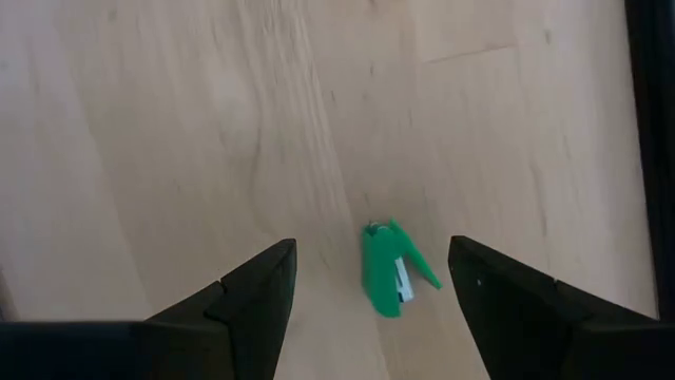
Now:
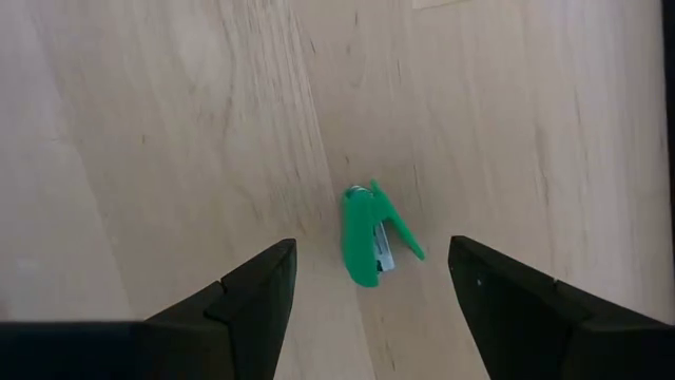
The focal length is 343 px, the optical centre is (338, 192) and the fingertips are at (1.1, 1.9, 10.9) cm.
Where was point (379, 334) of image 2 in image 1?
[398, 361]
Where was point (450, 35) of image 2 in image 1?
[456, 83]
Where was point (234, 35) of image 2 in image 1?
[262, 88]
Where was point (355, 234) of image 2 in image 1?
[378, 269]
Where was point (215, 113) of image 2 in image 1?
[245, 158]
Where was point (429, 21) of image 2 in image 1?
[438, 71]
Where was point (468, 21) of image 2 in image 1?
[471, 71]
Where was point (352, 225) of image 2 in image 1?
[377, 261]
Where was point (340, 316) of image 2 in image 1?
[363, 346]
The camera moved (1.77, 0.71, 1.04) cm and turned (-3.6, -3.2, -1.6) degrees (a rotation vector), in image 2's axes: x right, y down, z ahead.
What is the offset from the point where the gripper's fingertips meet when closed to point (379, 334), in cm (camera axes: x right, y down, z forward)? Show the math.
In image 1: (398, 361)
Lens distortion: small
Corrected for the turn = (398, 361) rotated by (3.6, 3.2, 1.6) degrees = (412, 338)
Parallax in x = 412 - 379 = 33 px
Pixels from centre = 412 - 338 = 74 px
Depth = (focal length × move right - pixels from centre × move ahead) / parallax = (343 × 1.77 - 74 × 1.04) / 33 = (607.11 - 76.96) / 33 = 530.15 / 33 = 16.1 cm
Right of the camera = (x - centre x) × depth / focal length = (379 - 338) × 16.1 / 343 = 1.9 cm
Down from the camera = (y - centre y) × depth / focal length = (334 - 192) × 16.1 / 343 = 6.7 cm
From the fingertips = (right, down, depth) - fingertips = (1.9, 6.7, 16.1) - (1.1, 1.9, 10.9) = (0.8, 4.8, 5.2) cm
Between the fingers? no
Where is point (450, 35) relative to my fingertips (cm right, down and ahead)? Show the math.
In image 1: (456, 83)
Lens distortion: small
Corrected for the turn = (456, 83) rotated by (3.6, 3.2, 1.6) degrees = (484, 60)
Parallax in x = 484 - 450 = 34 px
Pixels from centre = 484 - 338 = 146 px
Depth = (focal length × move right - pixels from centre × move ahead) / parallax = (343 × 1.77 - 146 × 1.04) / 34 = (607.11 - 151.84) / 34 = 455.27 / 34 = 13.4 cm
Right of the camera = (x - centre x) × depth / focal length = (450 - 338) × 13.4 / 343 = 4.4 cm
Down from the camera = (y - centre y) × depth / focal length = (35 - 192) × 13.4 / 343 = -6.1 cm
From the fingertips = (right, down, depth) - fingertips = (4.4, -6.1, 13.4) - (1.1, 1.9, 10.9) = (3.3, -8.0, 2.5) cm
Between the fingers? no
